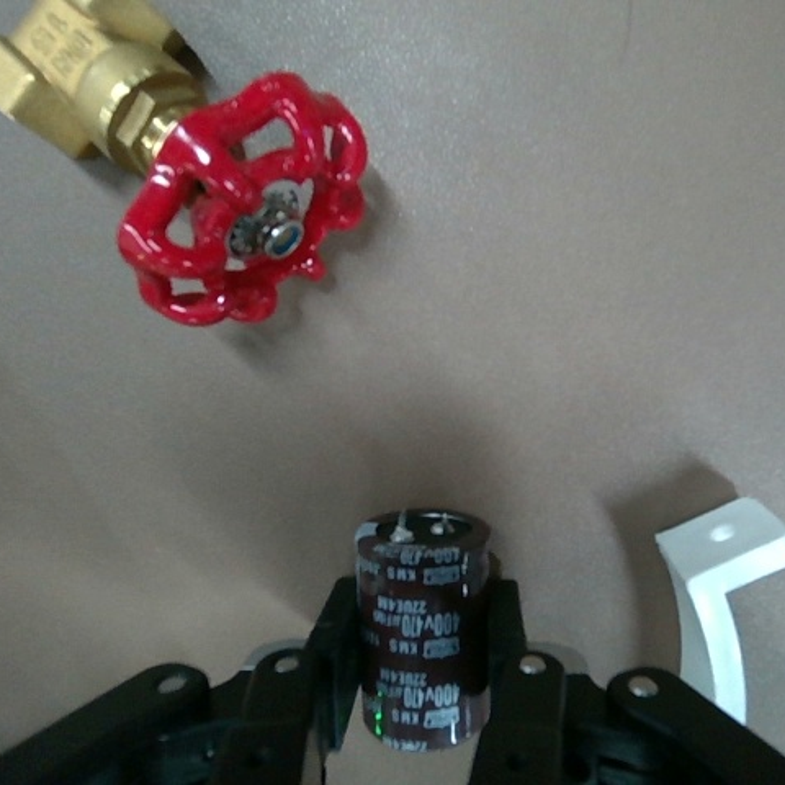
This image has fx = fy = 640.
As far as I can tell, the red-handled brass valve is 100 mm from the camera.
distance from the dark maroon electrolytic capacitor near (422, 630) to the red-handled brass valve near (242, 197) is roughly 91 mm
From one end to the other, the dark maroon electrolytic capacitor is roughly 52 mm.
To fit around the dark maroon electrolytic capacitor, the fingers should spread 27 mm.
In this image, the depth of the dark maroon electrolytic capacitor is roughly 133 mm.
